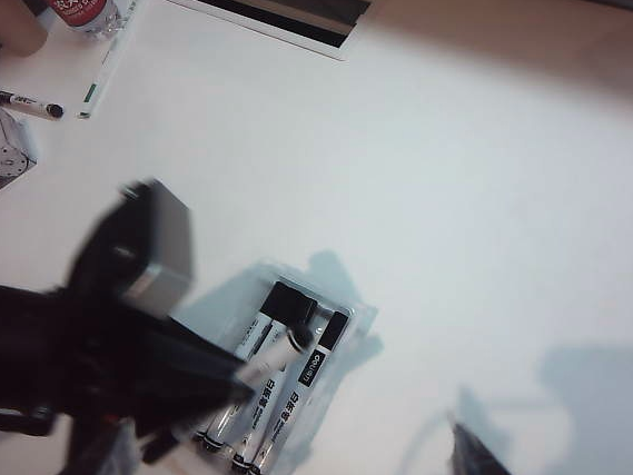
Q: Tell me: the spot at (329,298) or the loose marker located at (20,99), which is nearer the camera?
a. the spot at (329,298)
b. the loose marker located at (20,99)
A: a.
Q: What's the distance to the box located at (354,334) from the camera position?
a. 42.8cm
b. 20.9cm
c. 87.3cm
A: a.
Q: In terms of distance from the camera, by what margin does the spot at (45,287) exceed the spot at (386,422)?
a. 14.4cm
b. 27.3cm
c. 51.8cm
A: a.
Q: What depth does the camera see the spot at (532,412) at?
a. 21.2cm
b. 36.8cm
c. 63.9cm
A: b.
